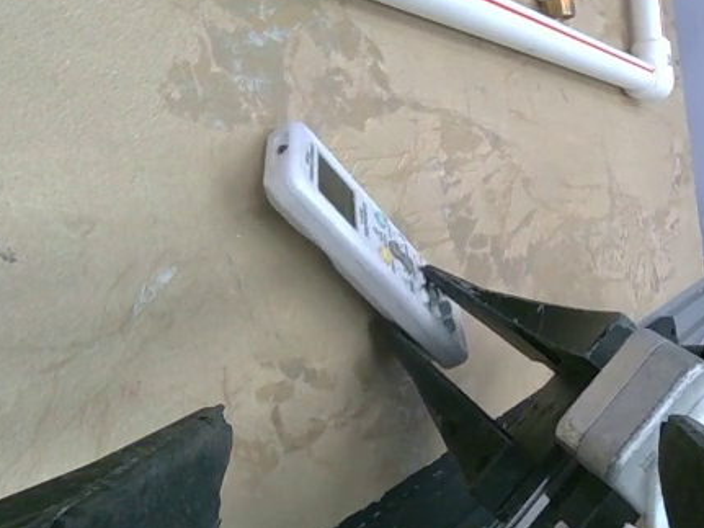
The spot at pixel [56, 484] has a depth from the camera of 10.5 cm.
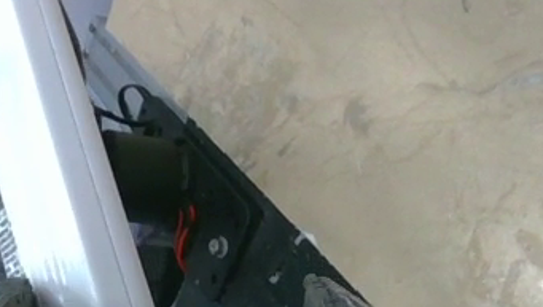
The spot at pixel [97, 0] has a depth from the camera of 70.5 cm.
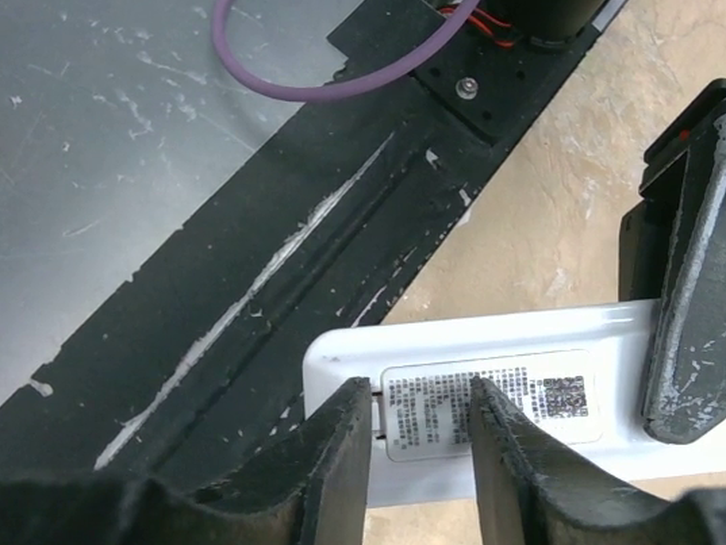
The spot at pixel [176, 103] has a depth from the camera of 33.0 cm.
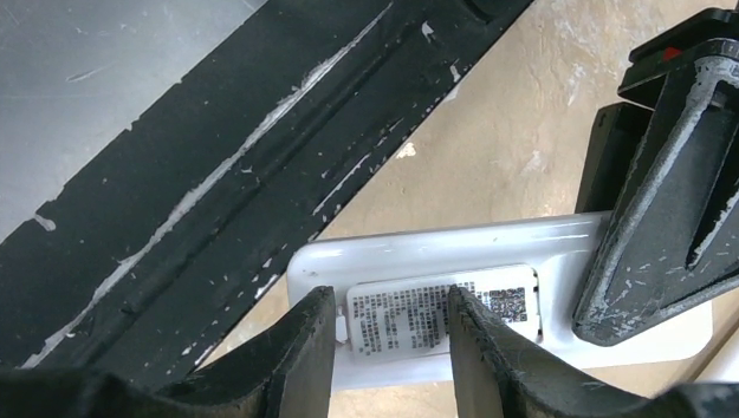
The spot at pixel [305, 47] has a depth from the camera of 29.0 cm.
